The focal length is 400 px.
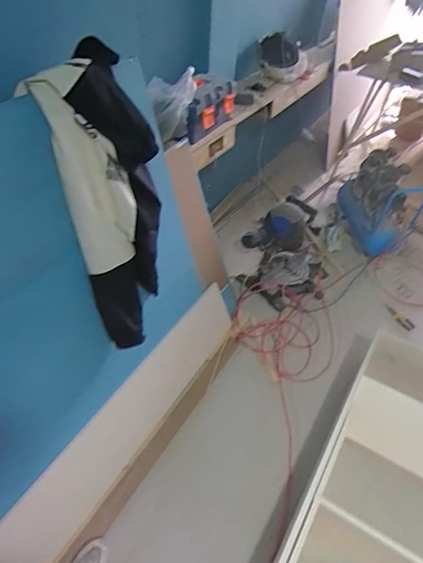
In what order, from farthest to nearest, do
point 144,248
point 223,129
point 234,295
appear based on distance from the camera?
1. point 234,295
2. point 223,129
3. point 144,248

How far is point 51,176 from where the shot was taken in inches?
42.65

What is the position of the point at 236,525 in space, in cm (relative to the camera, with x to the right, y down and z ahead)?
(8.9, 86.1, 140.5)

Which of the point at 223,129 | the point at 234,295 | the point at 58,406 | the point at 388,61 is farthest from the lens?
the point at 388,61

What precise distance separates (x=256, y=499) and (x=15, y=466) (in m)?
0.845

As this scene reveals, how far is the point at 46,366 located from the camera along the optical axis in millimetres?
1146

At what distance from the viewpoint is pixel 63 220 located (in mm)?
1143

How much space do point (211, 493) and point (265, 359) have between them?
625 millimetres

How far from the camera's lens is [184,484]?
147.4cm

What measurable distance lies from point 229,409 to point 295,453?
311 mm

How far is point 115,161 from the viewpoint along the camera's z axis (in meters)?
1.140

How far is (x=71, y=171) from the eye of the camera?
110.5 cm

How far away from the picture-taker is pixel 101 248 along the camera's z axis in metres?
1.209

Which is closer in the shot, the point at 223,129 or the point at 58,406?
the point at 58,406

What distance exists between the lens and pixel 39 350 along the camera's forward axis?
113.0cm

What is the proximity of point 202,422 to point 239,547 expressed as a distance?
0.450m

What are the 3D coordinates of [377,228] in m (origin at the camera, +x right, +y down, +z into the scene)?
(0.952, -0.306, 2.280)

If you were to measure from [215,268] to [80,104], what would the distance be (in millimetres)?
990

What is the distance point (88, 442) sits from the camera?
1.467 m

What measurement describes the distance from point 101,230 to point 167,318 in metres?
0.552

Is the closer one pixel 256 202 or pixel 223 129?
pixel 223 129

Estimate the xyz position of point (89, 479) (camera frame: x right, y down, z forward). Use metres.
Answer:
(-0.431, 0.703, 1.412)

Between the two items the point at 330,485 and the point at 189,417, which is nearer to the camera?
the point at 330,485
